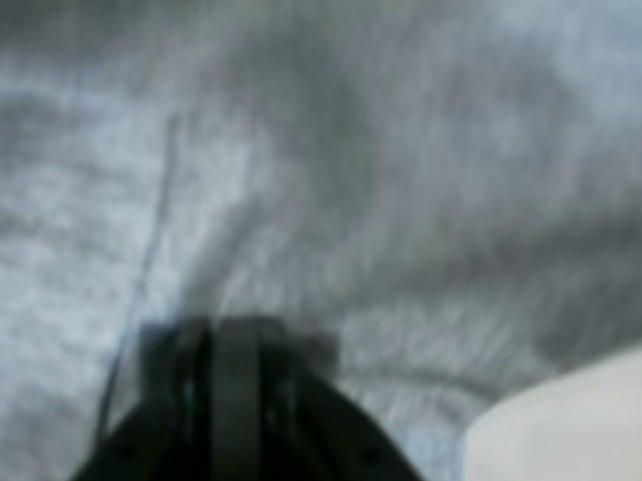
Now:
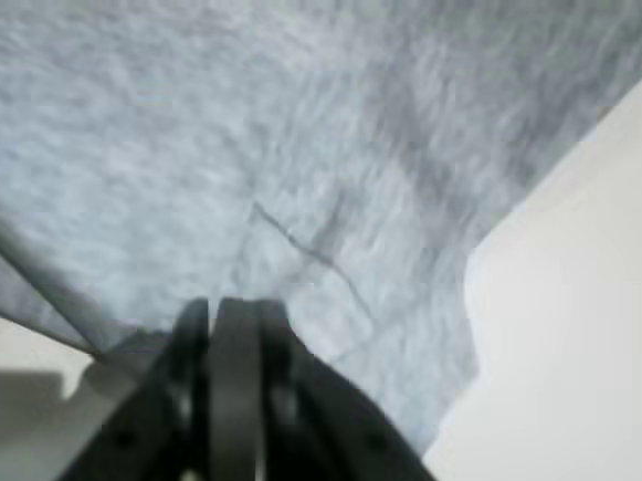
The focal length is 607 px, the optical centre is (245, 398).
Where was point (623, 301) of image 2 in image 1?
out of view
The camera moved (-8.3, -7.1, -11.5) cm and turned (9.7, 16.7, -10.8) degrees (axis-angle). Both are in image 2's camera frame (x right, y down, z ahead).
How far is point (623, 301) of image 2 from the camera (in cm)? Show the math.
Match in image 1: out of view, so can't triangulate
Estimated depth: about 22.4 cm
